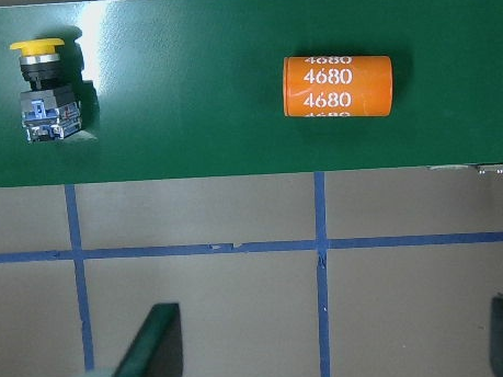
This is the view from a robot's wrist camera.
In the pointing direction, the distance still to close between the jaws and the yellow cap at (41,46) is 24.6cm.
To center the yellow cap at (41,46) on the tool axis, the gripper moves 20.9cm left and 9.5cm up.
